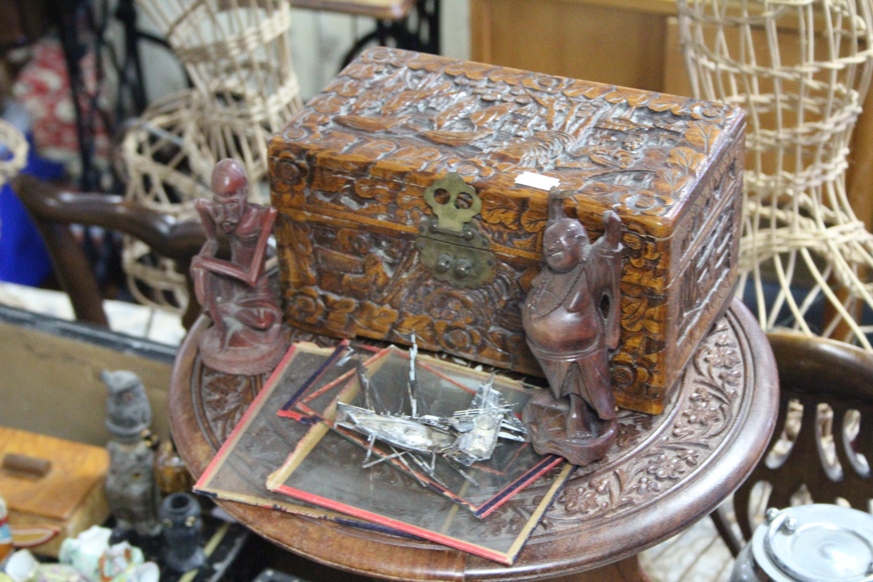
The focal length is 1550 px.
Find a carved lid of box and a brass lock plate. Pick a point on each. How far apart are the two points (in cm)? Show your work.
Carved lid of box: at (492, 146), depth ~ 129.3 cm
Brass lock plate: at (455, 237), depth ~ 127.3 cm
Offset in the image plane ~ 8.3 cm
Depth offset = 129.3 - 127.3 = 2.0 cm
Total distance = sqrt(offset in the image plane**2 + depth offset**2) = sqrt(8.3**2 + 2.0**2) = 8.5 cm
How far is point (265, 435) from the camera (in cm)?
126.0
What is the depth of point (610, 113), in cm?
132.5
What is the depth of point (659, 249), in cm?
119.2
